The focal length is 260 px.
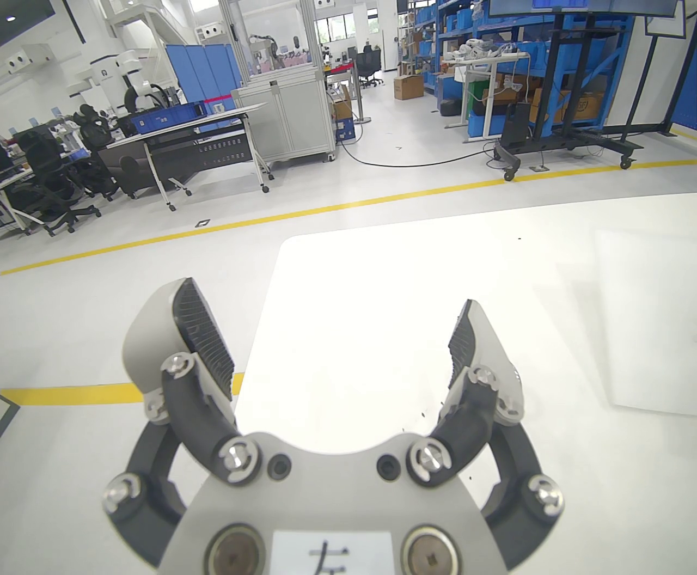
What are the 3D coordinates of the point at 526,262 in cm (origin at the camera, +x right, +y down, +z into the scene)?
(27.5, -3.8, 37.4)

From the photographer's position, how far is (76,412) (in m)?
1.100

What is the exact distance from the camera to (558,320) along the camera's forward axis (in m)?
0.301

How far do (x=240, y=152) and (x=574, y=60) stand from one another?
292.1cm

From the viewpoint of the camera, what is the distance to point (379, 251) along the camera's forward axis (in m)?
0.445

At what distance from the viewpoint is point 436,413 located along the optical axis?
0.255m

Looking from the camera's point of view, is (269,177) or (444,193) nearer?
(444,193)

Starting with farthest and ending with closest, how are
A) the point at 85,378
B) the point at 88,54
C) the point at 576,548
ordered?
the point at 88,54
the point at 85,378
the point at 576,548

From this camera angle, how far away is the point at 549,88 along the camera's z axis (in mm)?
1712

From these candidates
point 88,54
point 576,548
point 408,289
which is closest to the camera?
point 576,548

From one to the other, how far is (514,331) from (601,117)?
3197 mm

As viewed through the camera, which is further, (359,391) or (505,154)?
(505,154)

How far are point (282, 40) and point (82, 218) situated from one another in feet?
10.373

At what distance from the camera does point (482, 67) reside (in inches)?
99.24

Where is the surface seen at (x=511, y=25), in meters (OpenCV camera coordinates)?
(1.483, -2.263, 2.014)

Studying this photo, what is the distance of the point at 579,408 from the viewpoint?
234mm

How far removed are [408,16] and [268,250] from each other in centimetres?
701.8

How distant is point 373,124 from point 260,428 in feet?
13.457

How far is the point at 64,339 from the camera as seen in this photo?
1489 millimetres

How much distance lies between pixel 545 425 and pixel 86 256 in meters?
3.270

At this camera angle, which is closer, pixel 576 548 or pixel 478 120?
pixel 576 548

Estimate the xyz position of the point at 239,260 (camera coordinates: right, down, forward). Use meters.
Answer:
(-0.672, -0.189, 1.761)

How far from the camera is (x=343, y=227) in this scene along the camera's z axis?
1.804 meters
